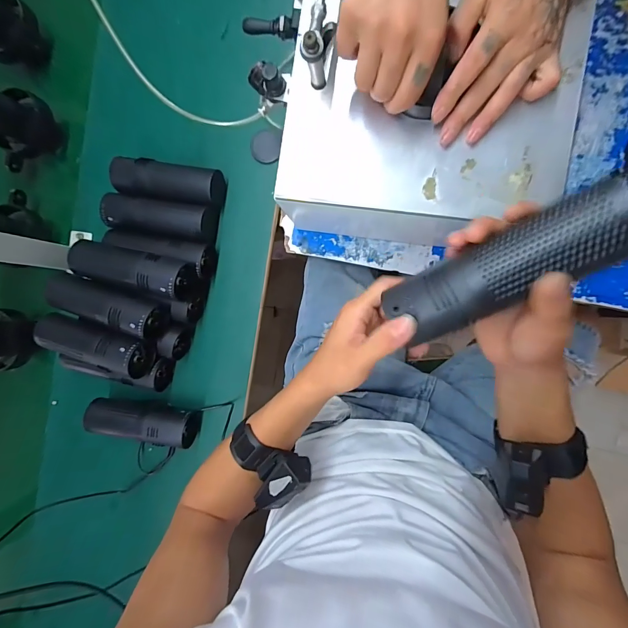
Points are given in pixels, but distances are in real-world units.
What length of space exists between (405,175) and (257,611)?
398 mm

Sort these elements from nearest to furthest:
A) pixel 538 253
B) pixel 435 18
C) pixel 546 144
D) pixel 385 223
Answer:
pixel 538 253 → pixel 435 18 → pixel 546 144 → pixel 385 223

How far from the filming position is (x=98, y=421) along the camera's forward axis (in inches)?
20.67

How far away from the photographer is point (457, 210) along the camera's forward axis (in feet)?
1.180

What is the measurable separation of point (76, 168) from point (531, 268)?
70.1 cm

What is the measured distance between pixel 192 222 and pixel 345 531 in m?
0.435

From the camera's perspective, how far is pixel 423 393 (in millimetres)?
486

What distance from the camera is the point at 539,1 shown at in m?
0.293

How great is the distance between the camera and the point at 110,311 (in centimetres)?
45.1

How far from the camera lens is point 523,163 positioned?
34.9 cm

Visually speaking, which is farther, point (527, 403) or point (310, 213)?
point (310, 213)

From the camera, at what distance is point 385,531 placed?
1.004 ft

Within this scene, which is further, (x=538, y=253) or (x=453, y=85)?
(x=453, y=85)

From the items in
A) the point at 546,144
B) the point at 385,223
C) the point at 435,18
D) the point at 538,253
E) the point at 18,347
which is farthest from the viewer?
the point at 18,347

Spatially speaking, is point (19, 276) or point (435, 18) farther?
point (19, 276)

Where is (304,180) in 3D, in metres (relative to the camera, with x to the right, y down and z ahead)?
(-0.011, -0.152, 0.385)

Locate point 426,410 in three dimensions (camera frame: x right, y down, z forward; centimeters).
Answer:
(14.7, 12.6, 44.0)

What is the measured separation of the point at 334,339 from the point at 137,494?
50.1cm

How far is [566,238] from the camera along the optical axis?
0.677 feet

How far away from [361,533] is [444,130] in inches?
15.83

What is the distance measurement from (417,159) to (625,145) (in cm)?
35.3

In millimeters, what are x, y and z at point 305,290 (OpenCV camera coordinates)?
(-15, -42, 590)

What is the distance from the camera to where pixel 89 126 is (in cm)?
56.9
